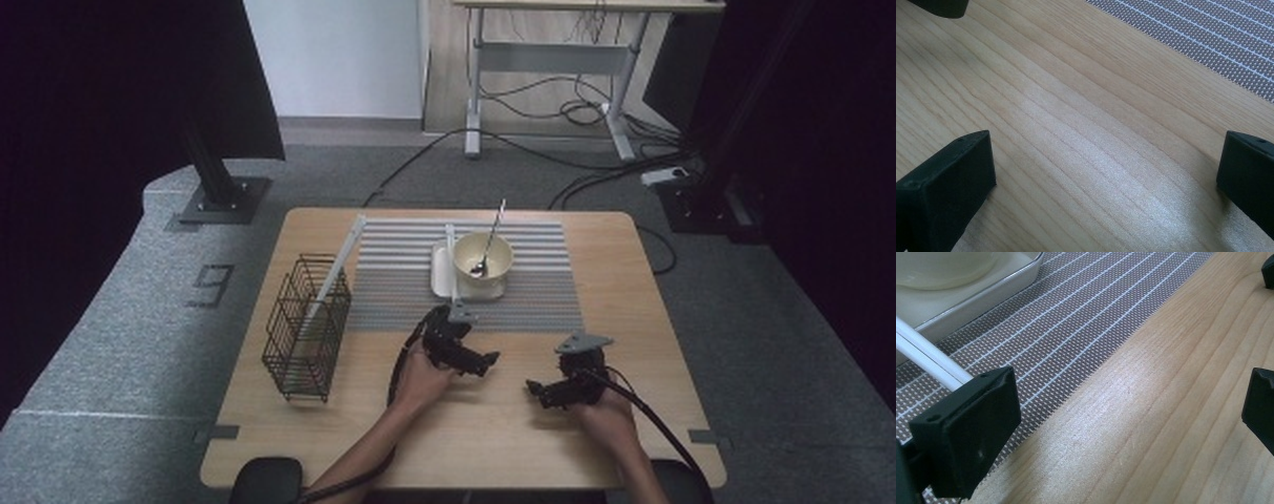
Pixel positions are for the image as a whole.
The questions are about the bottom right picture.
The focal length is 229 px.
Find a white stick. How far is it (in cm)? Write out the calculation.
Location: (926, 357)
Edge pixels: (918, 366), (933, 346)
Span in the image = √((933 − 918)² + (366 − 346)²) = 25 px
Actual span ≈ 1.0 cm
Distance from the camera = focal length × actual span ÷ span in the image = 229 × 1.0 ÷ 25 = 9.2 cm
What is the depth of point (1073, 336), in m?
0.14
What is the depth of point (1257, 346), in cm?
14.7
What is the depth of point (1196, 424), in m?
0.12
